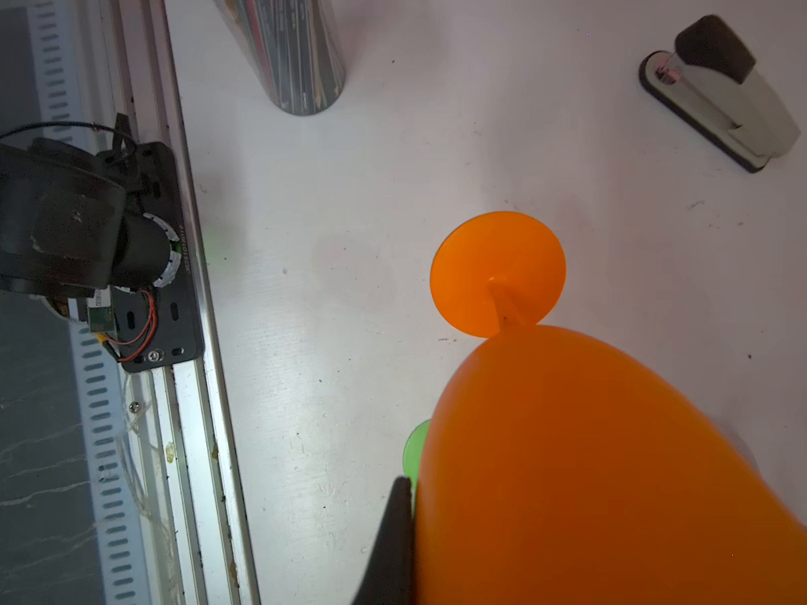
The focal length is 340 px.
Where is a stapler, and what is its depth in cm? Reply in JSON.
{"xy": [704, 80], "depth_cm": 31.9}
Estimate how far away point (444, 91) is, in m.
0.348
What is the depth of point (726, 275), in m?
0.346
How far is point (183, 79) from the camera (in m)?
0.341
